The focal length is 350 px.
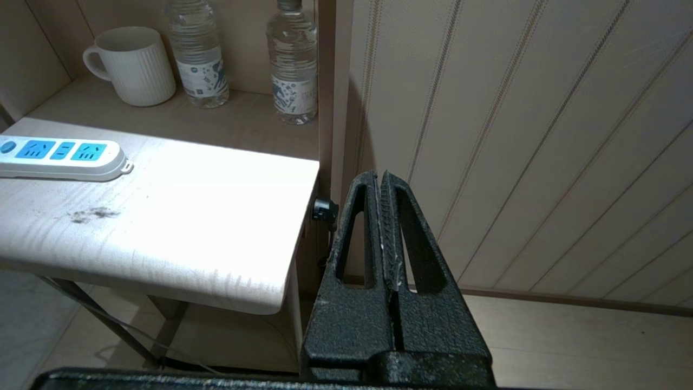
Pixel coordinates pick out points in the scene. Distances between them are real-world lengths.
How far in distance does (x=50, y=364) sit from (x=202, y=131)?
932mm

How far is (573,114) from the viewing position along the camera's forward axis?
61.7 cm

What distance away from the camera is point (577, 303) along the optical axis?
1.080m

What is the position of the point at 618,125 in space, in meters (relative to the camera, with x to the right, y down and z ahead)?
(0.492, -0.125, 0.620)

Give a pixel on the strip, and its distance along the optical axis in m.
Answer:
(60, 156), 0.444 m

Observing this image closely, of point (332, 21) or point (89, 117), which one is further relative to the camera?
point (89, 117)

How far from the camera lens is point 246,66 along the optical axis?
0.587 meters

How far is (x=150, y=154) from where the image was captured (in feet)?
1.638

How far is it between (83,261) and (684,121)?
93.8 cm

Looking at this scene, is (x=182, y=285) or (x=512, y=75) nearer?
(x=182, y=285)

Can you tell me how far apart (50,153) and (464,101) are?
0.637m

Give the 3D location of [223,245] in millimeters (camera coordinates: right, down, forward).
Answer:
(-143, 58, 404)

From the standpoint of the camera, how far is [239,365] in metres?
0.988

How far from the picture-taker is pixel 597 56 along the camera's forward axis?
541 millimetres

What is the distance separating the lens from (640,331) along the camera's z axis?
1.064m

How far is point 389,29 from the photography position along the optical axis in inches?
21.61

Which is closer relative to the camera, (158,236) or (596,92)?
(158,236)

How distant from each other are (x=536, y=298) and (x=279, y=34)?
1.078m
